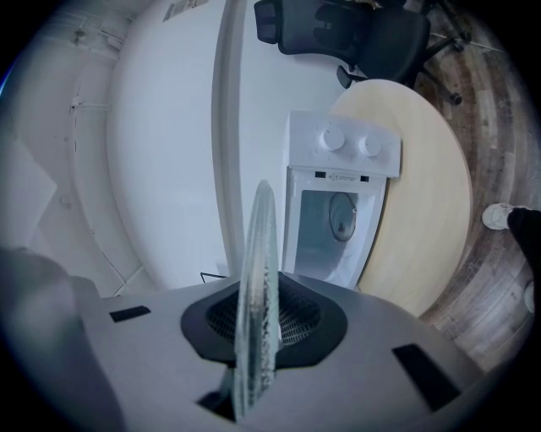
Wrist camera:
Question: How far back from the lens is the spot at pixel (296, 236)?
1) 35 inches 2) 20 inches 3) 6 inches 4) 11 inches
Answer: 4

Question: Depth check: which is nearer the camera, the spot at pixel (342, 197) or the spot at pixel (271, 166)?
1) the spot at pixel (342, 197) 2) the spot at pixel (271, 166)
Answer: 1

Question: Give me the range from the camera to the spot at pixel (239, 180).
1) 40 inches 2) 18 inches 3) 86 inches
Answer: 1

Question: What distance is the spot at pixel (157, 229) from the camera at?
1) 44 inches 2) 21 inches 3) 30 inches
Answer: 1

Question: Which object lies further away from the lens, the spot at pixel (203, 299) or the spot at pixel (200, 227)?
1) the spot at pixel (203, 299) 2) the spot at pixel (200, 227)
Answer: 2

Question: What's the 3D distance the spot at pixel (296, 236) to the spot at pixel (271, 166)?
1) 14 inches 2) 31 inches 3) 6 inches 4) 3 inches
Answer: 2

